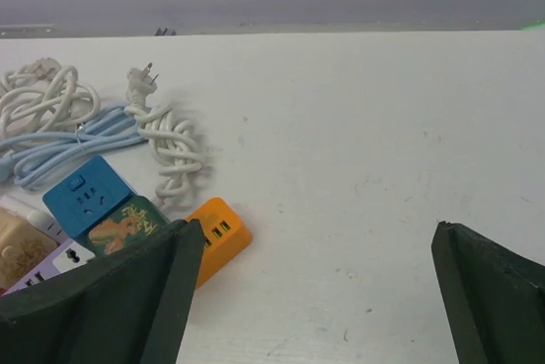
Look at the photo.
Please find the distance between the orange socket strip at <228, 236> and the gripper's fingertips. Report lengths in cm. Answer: I'd put it at 25.6 cm.
